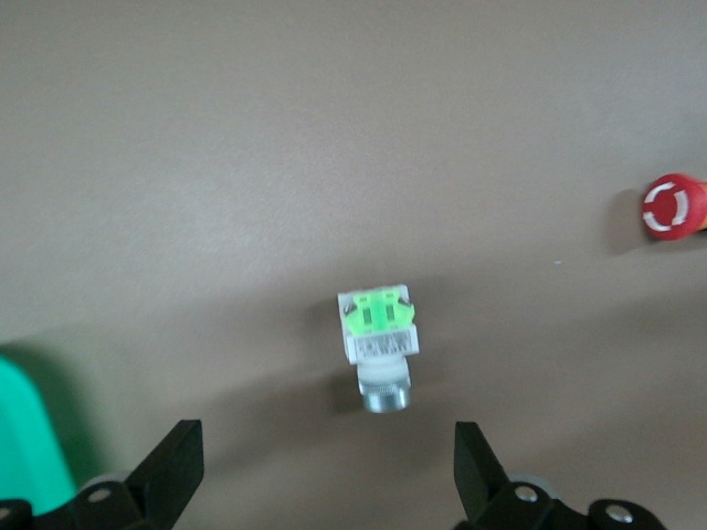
From the look of it, the spot at pixel (671, 62) is 0.254 m from the camera.
The actual distance between the spot at pixel (671, 62) and the spot at pixel (77, 278) is close to 0.360 m.
The distance of the spot at pixel (421, 475) from the spot at pixel (438, 340) is about 0.083 m.
The distance from the camera to the spot at pixel (197, 268) is 0.232 m.
In camera coordinates, the spot at pixel (77, 278) has a depth of 0.224 m.
The estimated depth of the spot at pixel (421, 475) from the camera is 0.256 m.
